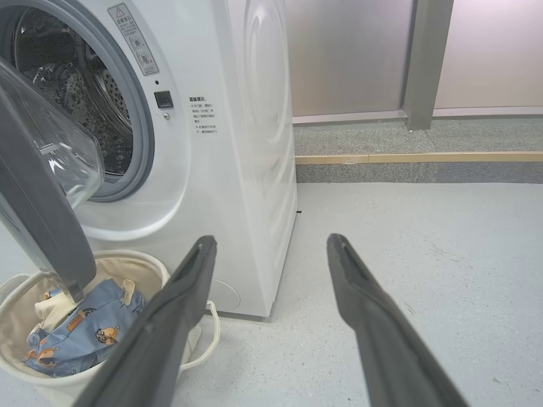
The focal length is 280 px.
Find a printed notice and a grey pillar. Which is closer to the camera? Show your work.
Printed notice: pixel (201, 106), depth: about 36.5 cm
Grey pillar: pixel (432, 27), depth: about 97.5 cm
Compare the depths: 36.5 < 97.5
Closer: printed notice
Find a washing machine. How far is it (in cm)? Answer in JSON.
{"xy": [161, 69], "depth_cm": 36.7}
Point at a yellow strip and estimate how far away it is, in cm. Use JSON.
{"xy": [478, 156], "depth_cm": 94.4}
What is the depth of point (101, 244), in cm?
57.3
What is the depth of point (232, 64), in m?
0.360
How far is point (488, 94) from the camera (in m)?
1.128
